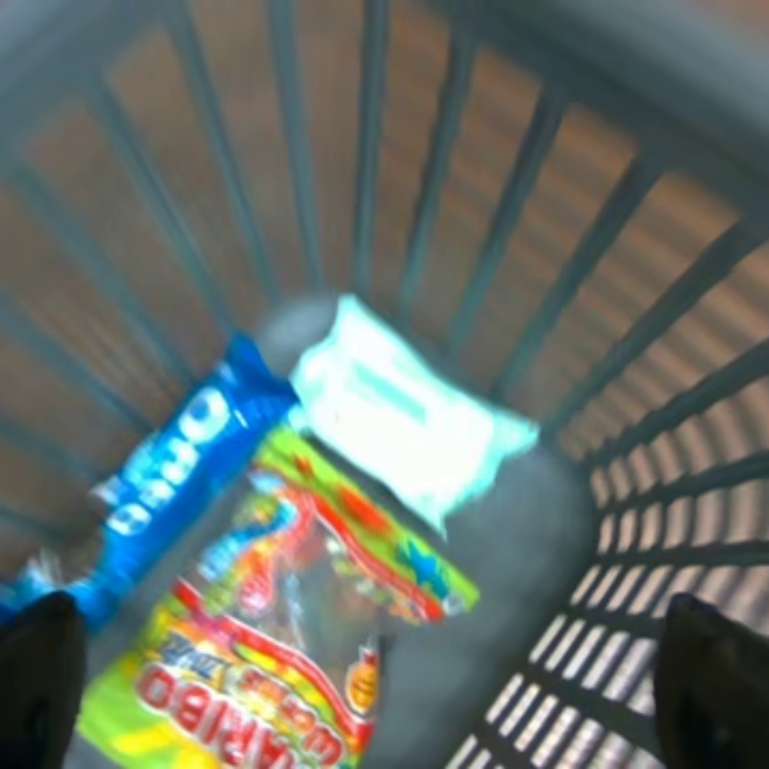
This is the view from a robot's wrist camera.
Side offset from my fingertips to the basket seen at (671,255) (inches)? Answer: 4.2 inches right
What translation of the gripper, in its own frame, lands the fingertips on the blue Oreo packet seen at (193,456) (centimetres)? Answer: 9.0 centimetres left, 12.6 centimetres down, 24.9 centimetres forward
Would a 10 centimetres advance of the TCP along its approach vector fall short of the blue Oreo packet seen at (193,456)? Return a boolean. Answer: True
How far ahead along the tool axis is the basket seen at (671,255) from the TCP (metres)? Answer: Roughly 0.160 metres
